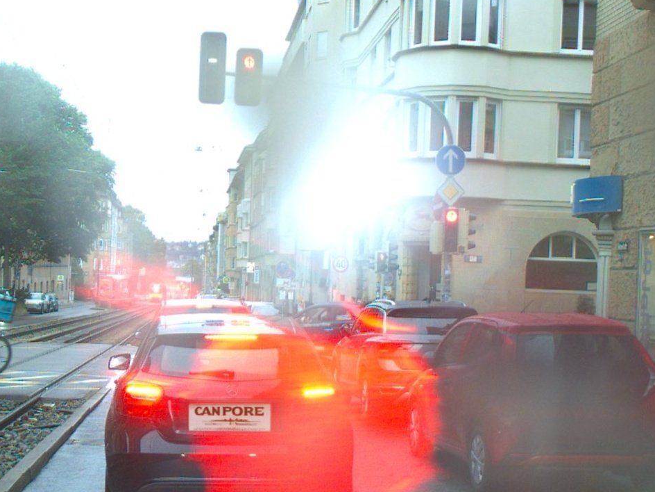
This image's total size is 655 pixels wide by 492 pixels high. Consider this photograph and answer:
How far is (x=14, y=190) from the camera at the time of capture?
54.3 metres

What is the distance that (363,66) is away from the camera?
4779 cm

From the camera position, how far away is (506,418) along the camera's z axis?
9119 millimetres

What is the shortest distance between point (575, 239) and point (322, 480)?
1152 inches

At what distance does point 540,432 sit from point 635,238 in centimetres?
951

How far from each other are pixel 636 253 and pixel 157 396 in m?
12.1

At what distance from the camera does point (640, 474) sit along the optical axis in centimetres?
916

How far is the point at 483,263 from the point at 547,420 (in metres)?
26.0

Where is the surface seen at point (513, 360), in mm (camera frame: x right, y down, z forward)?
(1529, 904, 9418)

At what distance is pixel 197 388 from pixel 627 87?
13.0 meters

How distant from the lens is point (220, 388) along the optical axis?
751 cm

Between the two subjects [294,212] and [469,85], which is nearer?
[469,85]

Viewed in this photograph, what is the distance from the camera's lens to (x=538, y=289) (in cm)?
3527

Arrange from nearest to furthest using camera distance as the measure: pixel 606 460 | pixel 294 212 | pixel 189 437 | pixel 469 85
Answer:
pixel 189 437
pixel 606 460
pixel 469 85
pixel 294 212

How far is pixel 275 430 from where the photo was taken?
7.53m

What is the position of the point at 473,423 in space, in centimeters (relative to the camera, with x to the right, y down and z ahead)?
(125, 146, 978)

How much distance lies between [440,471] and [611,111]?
34.3 ft

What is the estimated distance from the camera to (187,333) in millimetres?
7600

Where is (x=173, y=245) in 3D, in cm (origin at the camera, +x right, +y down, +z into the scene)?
(-105, 0, 760)

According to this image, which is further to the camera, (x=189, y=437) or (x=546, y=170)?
(x=546, y=170)

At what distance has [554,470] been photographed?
9495 millimetres

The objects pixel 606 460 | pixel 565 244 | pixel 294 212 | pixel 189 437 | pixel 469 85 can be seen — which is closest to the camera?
pixel 189 437

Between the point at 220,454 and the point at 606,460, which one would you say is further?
the point at 606,460
